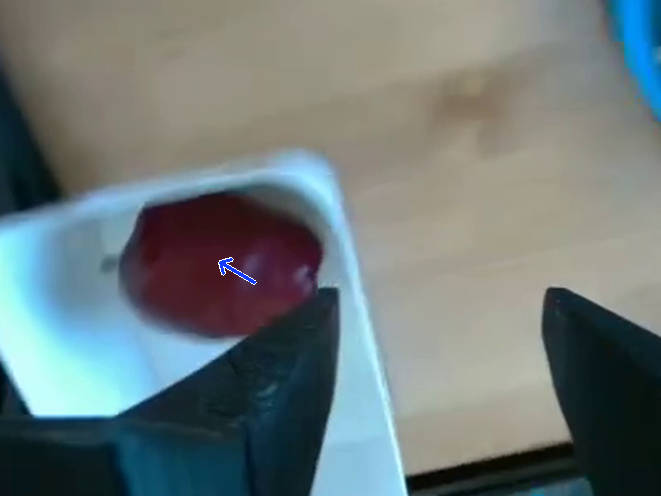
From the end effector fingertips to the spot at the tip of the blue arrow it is 12.6 centimeters.
